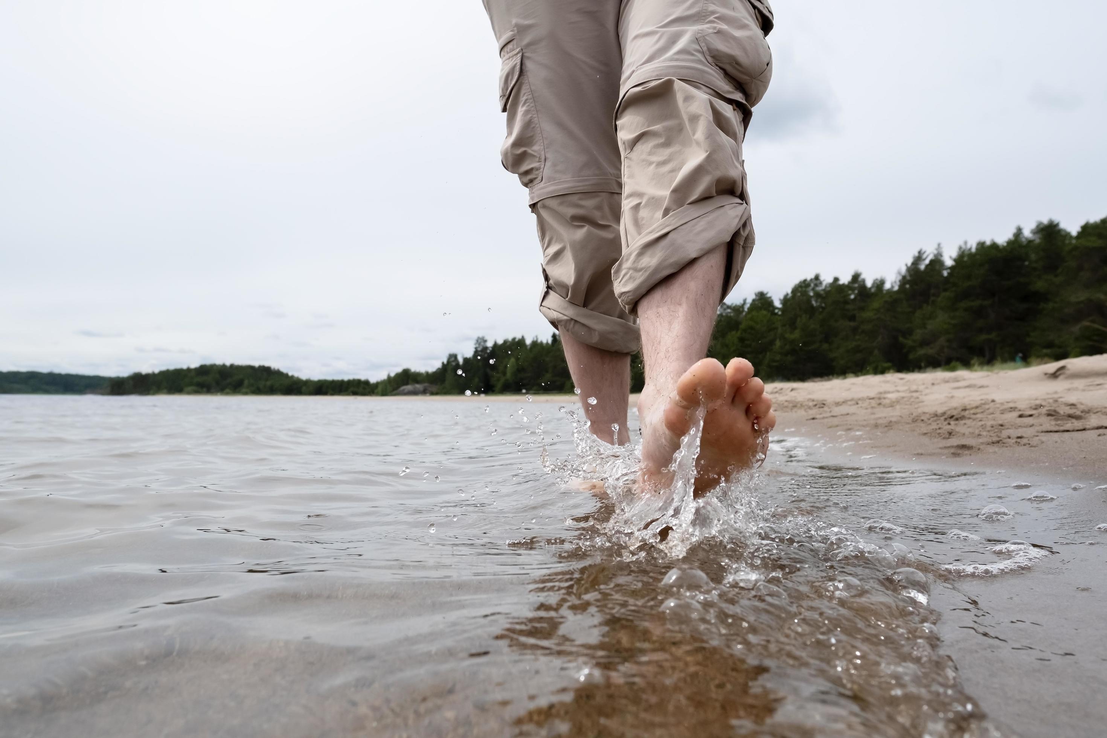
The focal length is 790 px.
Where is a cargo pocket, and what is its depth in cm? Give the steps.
Position in the image: (519, 117)
Endpoints: (507, 34), (528, 186)
Size in the image = sqrt((528 - 507)**2 + (186 - 34)**2) = 153 px
Actual size ~ 22.5 cm
Depth = focal length * actual size / size in the image = 790 * 22.5 / 153 = 116.2 cm
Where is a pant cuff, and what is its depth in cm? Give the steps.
Position in the image: (684, 246)
Endpoints: (613, 281), (748, 214)
Size in the image = sqrt((748 - 613)**2 + (281 - 214)**2) = 151 px
Actual size ~ 16.0 cm
Depth = focal length * actual size / size in the image = 790 * 16.0 / 151 = 83.7 cm
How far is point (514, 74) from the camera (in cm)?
115.1
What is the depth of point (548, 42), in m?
1.120
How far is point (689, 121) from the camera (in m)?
0.854
